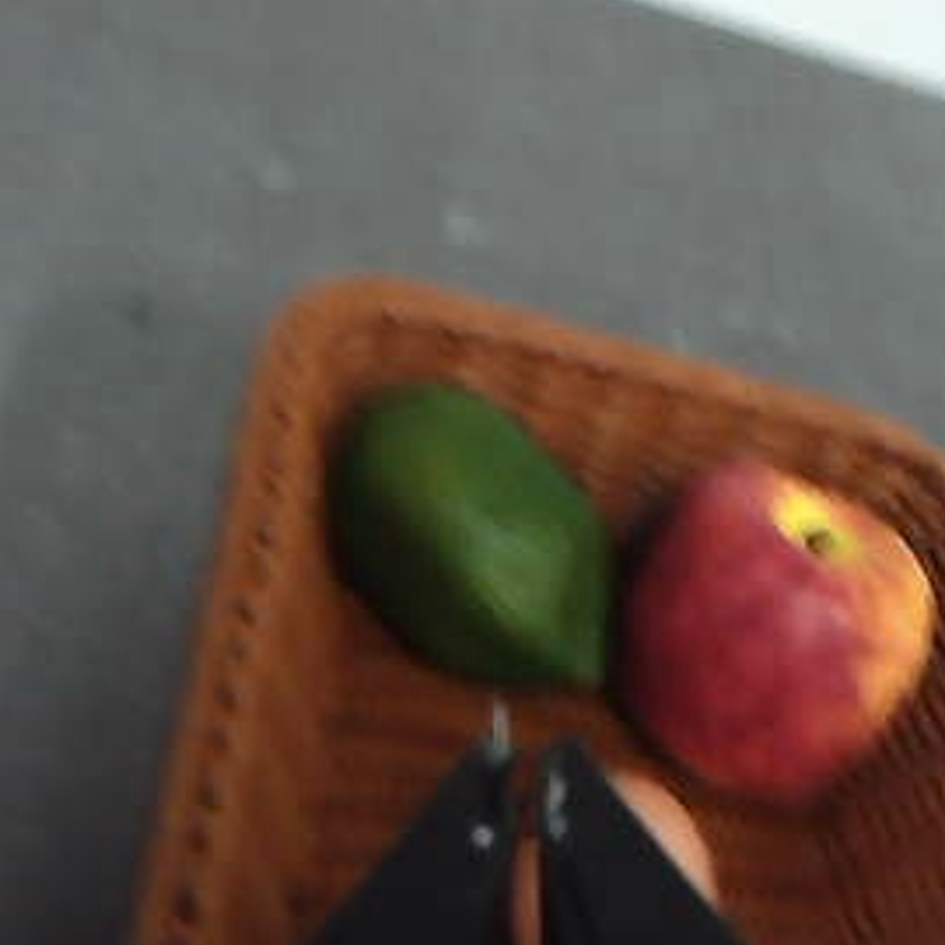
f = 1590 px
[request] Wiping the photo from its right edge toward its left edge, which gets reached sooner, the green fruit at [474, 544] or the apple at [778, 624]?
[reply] the apple
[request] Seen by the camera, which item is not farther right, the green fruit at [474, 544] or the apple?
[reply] the green fruit
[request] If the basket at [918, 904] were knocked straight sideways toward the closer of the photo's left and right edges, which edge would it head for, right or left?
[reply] right
